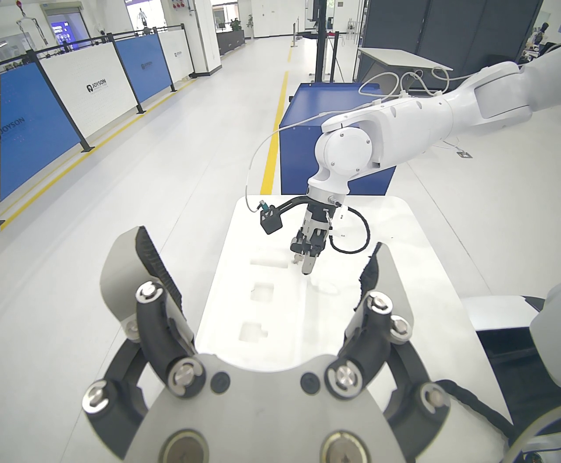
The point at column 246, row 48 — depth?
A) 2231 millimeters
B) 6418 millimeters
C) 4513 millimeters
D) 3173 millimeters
B
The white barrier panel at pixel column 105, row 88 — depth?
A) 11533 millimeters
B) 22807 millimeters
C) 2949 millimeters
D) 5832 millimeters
C
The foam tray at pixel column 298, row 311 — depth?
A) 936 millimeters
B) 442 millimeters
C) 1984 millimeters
B
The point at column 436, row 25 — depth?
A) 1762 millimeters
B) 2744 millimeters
B
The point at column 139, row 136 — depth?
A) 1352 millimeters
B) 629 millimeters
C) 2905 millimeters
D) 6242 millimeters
C
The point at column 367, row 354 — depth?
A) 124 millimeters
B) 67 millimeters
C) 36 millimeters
B
